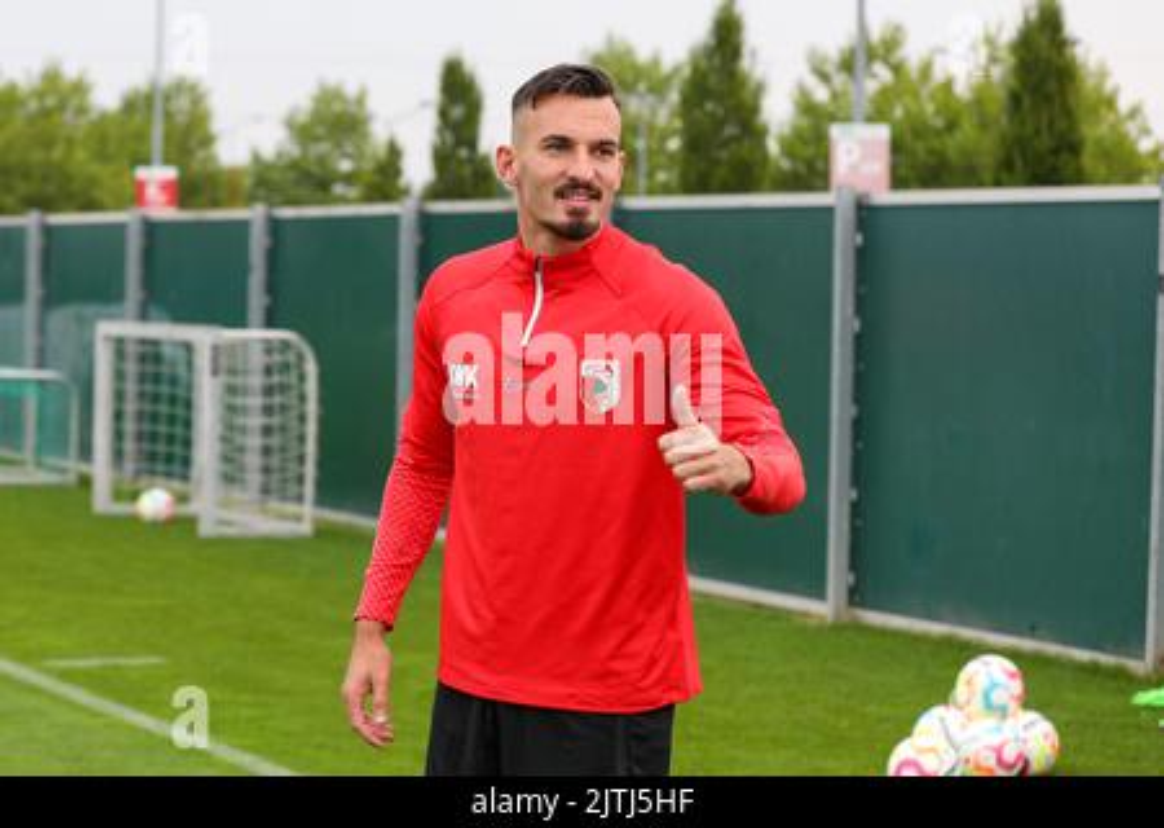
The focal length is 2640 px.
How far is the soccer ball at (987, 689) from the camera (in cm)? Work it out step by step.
Opposite edges: (951, 690), (1025, 690)
Actual size ~ 29.0 cm
Size in the image = 1025 - 951 = 74 px
Distance = focal length * actual size / size in the image = 2640 * 29.0 / 74 = 1034.6 cm
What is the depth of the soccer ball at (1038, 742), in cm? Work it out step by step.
Opposite edges: (1030, 709), (1047, 773)
Actual size ~ 25.4 cm
Size in the image = sqrt((1047 - 1030)**2 + (773 - 709)**2) = 66 px
Distance = focal length * actual size / size in the image = 2640 * 25.4 / 66 = 1016.0 cm
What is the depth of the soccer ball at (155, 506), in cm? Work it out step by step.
Opposite edges: (134, 506), (176, 506)
Actual size ~ 32.6 cm
Size in the image = 176 - 134 = 42 px
Distance = focal length * actual size / size in the image = 2640 * 32.6 / 42 = 2049.1 cm
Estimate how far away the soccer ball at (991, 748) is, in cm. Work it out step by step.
Opposite edges: (960, 757), (1029, 757)
Actual size ~ 26.3 cm
Size in the image = 1029 - 960 = 69 px
Distance = focal length * actual size / size in the image = 2640 * 26.3 / 69 = 1006.3 cm
